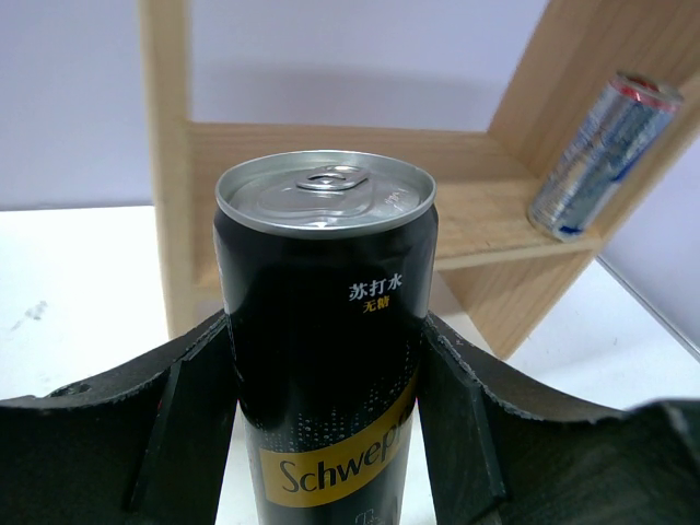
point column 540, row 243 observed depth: 37.4 cm
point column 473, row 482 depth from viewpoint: 7.5 cm
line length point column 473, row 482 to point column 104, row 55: 55.4 cm
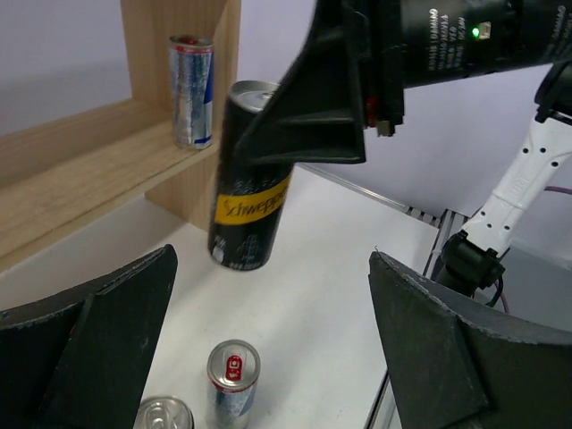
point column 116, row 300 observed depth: 9.8 cm
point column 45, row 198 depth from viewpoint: 35.9 cm
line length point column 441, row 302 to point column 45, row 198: 39.7 cm
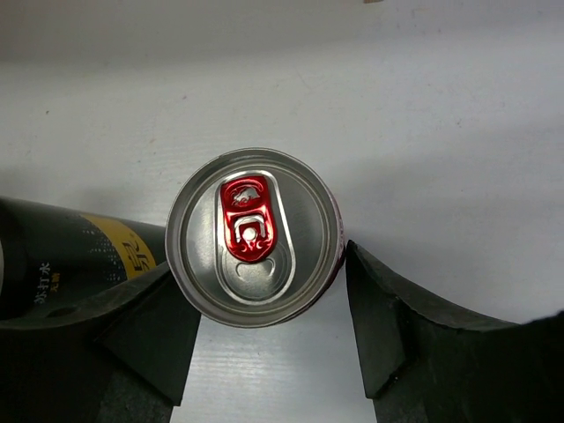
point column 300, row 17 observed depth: 26.0 cm
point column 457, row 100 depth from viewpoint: 22.8 cm
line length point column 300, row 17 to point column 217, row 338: 24.0 cm
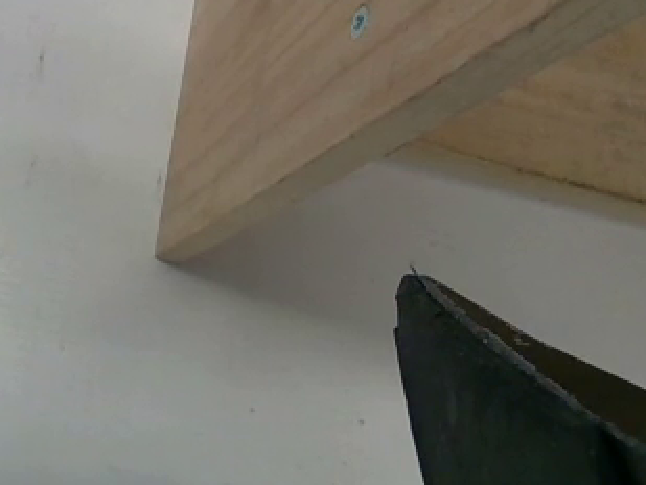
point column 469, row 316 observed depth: 12.5 cm
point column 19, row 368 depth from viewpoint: 36.8 cm
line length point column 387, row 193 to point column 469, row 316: 34.9 cm
